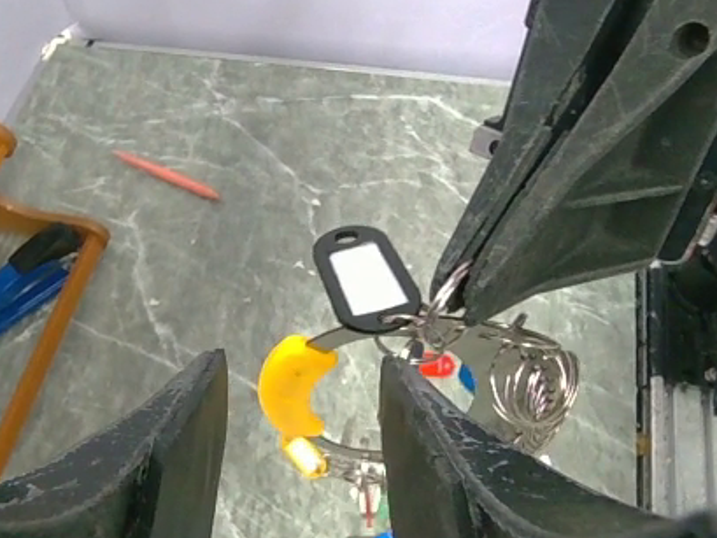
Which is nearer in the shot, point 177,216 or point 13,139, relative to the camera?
point 13,139

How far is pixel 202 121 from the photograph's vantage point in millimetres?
785

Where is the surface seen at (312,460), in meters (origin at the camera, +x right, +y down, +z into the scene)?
(-0.039, 0.160, 0.570)

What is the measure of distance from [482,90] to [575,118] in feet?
2.17

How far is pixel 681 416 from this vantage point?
59.6 cm

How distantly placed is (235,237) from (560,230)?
1.828 feet

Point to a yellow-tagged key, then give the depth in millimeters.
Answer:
(297, 379), 198 millimeters

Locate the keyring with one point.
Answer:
[530,382]

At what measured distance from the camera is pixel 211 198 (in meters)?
0.72

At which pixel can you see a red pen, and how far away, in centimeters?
[167, 176], 73.7 centimeters

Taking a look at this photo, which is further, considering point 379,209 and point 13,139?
point 379,209

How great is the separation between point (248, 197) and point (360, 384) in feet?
0.80

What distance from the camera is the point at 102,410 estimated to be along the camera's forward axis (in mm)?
604

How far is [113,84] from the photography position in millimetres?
820

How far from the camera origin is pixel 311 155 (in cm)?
75.4

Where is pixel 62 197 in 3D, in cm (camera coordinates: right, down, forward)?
(-32.5, -7.9, 73.2)

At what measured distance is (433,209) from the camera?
0.71m

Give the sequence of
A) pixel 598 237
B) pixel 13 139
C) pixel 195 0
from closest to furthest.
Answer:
pixel 598 237 → pixel 13 139 → pixel 195 0

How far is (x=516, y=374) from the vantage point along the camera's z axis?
0.17m

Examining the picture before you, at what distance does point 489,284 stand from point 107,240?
0.61m

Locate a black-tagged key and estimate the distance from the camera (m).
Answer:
(367, 279), 0.181 m
